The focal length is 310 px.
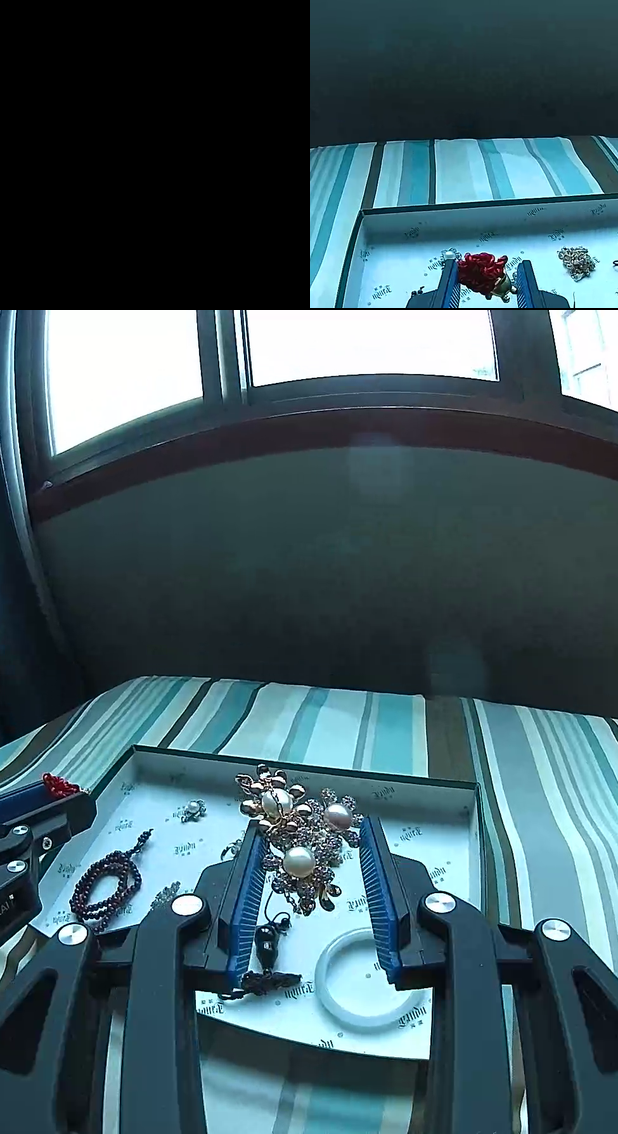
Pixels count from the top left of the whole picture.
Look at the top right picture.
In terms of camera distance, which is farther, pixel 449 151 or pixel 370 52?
pixel 370 52

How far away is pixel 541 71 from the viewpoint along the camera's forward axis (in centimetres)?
66.3

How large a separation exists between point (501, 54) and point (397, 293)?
0.532 meters

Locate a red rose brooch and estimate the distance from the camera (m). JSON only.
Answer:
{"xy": [484, 272], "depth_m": 0.107}

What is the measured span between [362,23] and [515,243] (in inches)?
20.74

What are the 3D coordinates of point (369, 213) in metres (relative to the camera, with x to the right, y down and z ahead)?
(-0.094, 0.057, 0.294)

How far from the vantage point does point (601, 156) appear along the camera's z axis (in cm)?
44.9

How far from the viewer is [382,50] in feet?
2.010

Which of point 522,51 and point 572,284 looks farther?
point 522,51

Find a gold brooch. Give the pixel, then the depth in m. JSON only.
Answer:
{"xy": [577, 262], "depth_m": 0.260}

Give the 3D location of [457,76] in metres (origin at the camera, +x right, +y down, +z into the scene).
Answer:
(-0.015, -0.169, 0.659)

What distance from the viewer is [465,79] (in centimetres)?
66.4

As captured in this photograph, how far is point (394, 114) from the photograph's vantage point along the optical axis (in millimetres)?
693

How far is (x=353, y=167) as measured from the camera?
44.4cm

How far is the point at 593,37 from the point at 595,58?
5.2cm

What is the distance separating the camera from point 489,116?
0.718m

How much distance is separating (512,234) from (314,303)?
0.207 meters

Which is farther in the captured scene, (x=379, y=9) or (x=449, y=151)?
(x=379, y=9)

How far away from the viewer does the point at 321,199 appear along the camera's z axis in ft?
1.264
